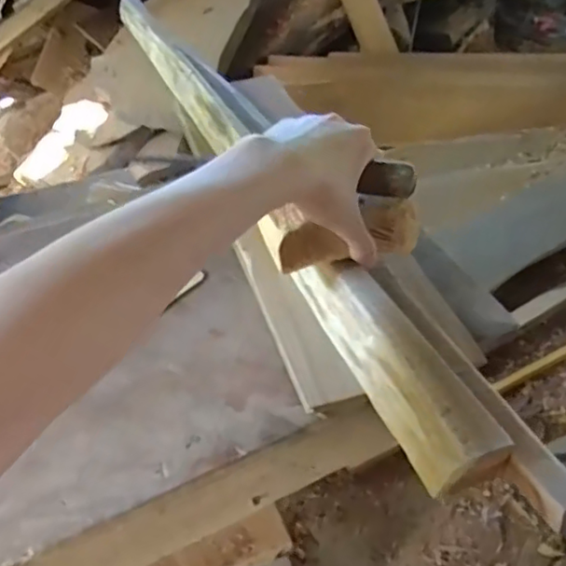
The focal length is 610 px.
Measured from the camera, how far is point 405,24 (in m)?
2.392

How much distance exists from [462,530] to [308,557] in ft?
0.996

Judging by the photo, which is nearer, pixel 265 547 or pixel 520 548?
pixel 265 547

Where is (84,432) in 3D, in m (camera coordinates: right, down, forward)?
(-0.152, 0.114, 0.468)

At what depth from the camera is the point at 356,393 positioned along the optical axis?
1.542 ft

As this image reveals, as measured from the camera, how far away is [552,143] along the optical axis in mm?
1915

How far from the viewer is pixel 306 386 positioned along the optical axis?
473 mm

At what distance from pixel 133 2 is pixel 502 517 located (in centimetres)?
112.8

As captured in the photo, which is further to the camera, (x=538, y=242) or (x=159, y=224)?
(x=538, y=242)

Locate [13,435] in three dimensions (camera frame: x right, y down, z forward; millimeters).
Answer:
(-121, 69, 276)

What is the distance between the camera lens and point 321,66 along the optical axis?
212.3cm

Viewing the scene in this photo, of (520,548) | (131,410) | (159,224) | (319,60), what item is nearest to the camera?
(159,224)

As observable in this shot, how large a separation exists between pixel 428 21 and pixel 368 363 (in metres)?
2.363

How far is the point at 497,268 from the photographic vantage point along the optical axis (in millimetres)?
1504

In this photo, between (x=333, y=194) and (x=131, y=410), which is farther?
(x=131, y=410)

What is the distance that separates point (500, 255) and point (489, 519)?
2.144 ft

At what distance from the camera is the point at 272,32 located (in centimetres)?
206.1

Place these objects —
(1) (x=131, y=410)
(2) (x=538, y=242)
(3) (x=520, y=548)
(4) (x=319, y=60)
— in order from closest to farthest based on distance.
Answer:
(1) (x=131, y=410)
(3) (x=520, y=548)
(2) (x=538, y=242)
(4) (x=319, y=60)

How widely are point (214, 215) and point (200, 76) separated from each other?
45.3 centimetres

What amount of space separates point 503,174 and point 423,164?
23.8cm

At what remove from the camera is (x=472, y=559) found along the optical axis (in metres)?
1.122

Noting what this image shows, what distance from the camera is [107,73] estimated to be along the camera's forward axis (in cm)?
177.4

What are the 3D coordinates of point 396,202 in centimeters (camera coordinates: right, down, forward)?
(9.6, -6.7, 51.0)
